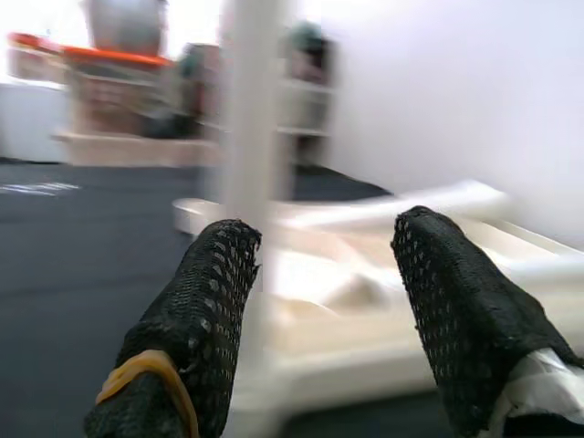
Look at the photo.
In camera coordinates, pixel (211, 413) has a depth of 2.5 inches.
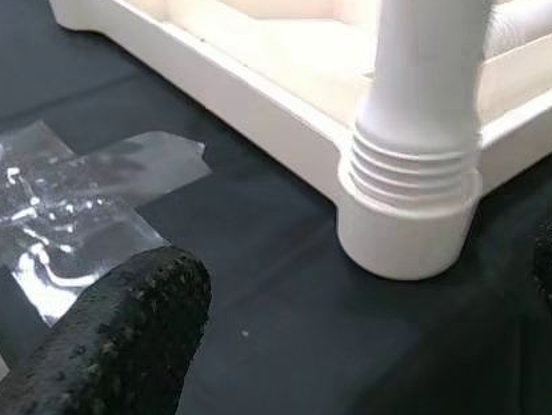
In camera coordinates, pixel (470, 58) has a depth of 6.5 inches.
